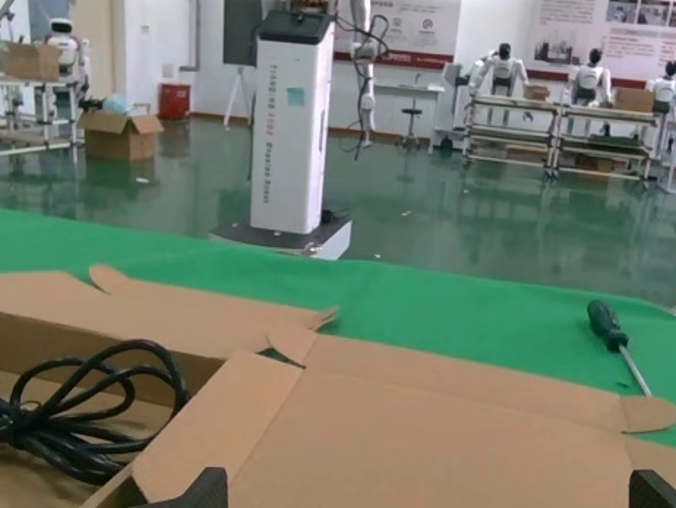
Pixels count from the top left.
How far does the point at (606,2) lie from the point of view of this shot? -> 5.9 m
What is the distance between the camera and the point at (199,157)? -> 5.6 m
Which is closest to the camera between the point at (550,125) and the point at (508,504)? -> the point at (508,504)
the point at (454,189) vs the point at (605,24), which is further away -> the point at (605,24)
